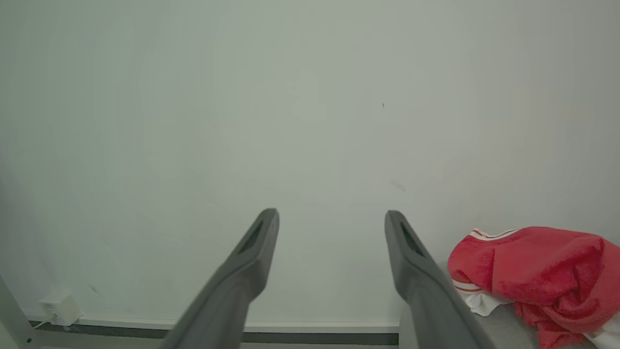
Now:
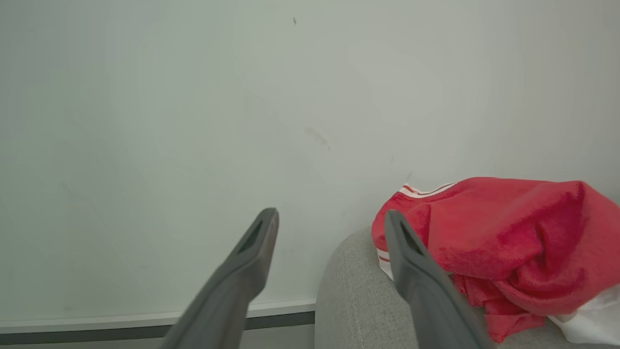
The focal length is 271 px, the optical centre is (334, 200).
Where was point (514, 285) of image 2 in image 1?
[556, 310]
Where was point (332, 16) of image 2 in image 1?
[413, 100]
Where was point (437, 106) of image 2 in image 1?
[503, 159]
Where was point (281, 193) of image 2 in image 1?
[370, 231]
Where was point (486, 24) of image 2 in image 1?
[545, 92]
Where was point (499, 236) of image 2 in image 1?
[543, 274]
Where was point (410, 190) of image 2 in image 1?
[479, 234]
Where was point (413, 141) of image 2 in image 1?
[483, 188]
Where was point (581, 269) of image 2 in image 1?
[596, 299]
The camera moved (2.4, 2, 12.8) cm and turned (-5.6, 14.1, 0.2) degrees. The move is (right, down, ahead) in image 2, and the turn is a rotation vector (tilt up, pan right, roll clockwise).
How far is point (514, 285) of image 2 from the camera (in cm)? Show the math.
In image 1: (556, 310)
Lens distortion: too large to triangulate
Estimated depth ≈ 18.2 cm
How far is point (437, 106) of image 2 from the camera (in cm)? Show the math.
In image 1: (503, 159)
Lens distortion: small
Without the rotation = (503, 159) rotated by (5.6, -14.1, -0.2) degrees = (423, 137)
Disparity in y = 137 - 106 = 31 px
Pixels from centre = 137 - 200 = -63 px
Depth = (focal length · move down - pixels from centre · move ahead) / disparity = (271 · 2 - (-63) · 12.8) / 31 = (542 - (-806.4)) / 31 = 1348.4 / 31 = 43.5 cm
